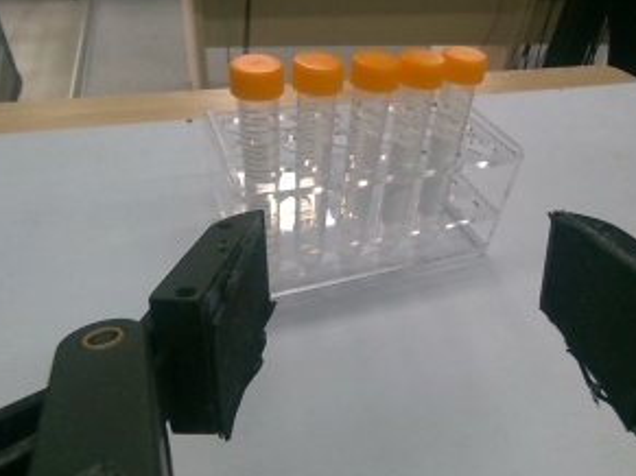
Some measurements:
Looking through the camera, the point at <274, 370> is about 22.1 cm away.
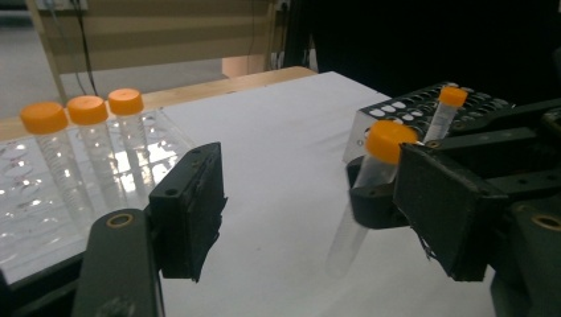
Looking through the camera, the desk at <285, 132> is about 41.6 cm away.
